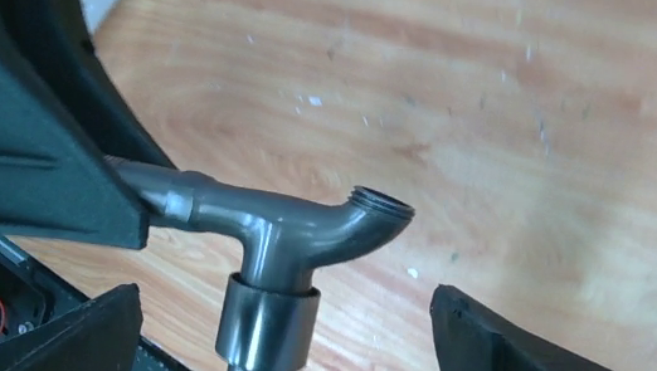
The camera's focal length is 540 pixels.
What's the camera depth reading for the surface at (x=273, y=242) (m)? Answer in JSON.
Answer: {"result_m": 0.152}
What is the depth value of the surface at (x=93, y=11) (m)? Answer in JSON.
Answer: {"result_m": 0.430}
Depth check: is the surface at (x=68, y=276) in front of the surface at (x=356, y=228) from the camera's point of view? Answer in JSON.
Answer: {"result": false}
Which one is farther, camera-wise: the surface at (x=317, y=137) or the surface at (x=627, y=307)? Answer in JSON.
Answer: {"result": "surface at (x=317, y=137)"}
